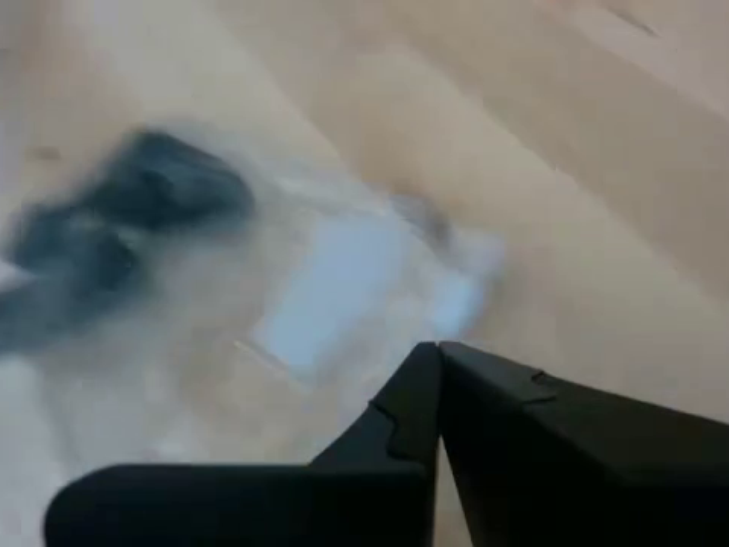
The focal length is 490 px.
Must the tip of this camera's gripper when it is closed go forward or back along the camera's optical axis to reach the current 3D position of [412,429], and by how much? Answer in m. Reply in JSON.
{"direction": "back", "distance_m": 0.043}

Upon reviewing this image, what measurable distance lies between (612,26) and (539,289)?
0.314ft

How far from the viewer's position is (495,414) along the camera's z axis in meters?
0.071

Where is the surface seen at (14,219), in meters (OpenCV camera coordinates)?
(-0.144, -0.022, 0.208)

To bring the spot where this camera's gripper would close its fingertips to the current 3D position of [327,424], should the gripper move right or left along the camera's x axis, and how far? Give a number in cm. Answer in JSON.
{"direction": "left", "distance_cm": 2.6}

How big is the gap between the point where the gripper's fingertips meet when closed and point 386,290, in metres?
0.040

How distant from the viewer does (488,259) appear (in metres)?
0.140

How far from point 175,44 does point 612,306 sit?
0.210m

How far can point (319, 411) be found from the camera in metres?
0.138

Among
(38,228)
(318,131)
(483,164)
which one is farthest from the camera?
(38,228)

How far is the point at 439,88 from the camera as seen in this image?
0.169 metres

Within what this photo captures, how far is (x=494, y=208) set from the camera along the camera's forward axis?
14.5cm

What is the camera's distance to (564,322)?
4.99 inches

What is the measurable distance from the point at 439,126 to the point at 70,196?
15.0 cm

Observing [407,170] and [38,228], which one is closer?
[407,170]

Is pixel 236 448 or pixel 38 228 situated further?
pixel 38 228

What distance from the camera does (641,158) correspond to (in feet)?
0.451

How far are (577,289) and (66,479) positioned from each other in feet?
0.529

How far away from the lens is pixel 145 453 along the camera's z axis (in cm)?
14.8

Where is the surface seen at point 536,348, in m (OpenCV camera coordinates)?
(0.045, 0.020, 0.126)

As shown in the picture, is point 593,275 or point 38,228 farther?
point 38,228

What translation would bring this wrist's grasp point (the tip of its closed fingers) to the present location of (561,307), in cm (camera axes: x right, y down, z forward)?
(3.7, -1.0, 2.0)

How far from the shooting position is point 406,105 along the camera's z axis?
0.557 ft

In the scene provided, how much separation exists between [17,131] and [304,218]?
161mm

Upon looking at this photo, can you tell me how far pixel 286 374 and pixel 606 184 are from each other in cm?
10.8

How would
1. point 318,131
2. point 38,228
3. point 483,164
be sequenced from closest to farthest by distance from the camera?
point 483,164
point 318,131
point 38,228

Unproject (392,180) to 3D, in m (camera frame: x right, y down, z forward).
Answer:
(0.009, -0.030, 0.160)
